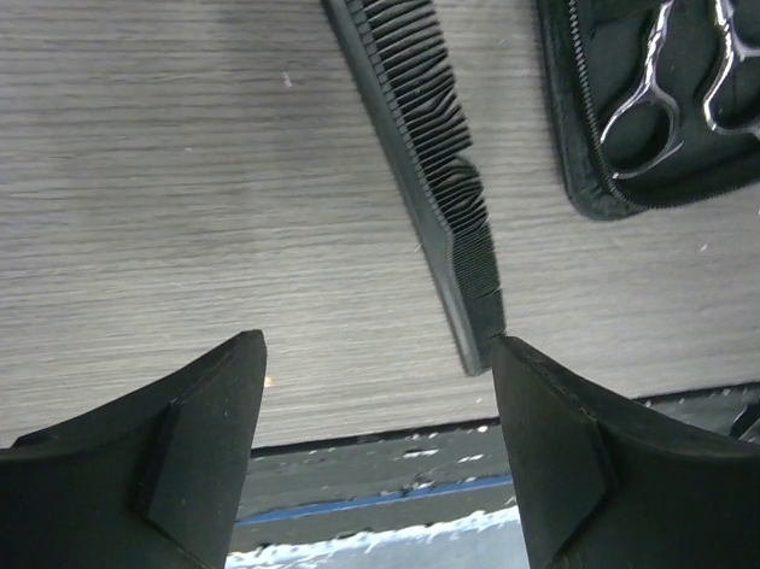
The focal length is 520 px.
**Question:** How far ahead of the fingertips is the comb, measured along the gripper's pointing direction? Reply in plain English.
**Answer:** 4.9 centimetres in the pointing direction.

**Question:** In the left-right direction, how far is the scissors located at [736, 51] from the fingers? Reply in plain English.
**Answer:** I'd say 10.0 centimetres to the right.

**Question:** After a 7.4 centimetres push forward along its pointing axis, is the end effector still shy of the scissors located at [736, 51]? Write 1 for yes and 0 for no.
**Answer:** 0

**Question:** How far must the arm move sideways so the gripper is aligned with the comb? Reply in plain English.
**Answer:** Looks like 0.3 centimetres to the right.

